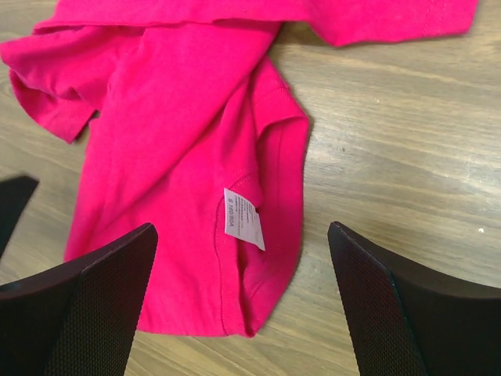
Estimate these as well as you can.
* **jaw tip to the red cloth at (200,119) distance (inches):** 3.4
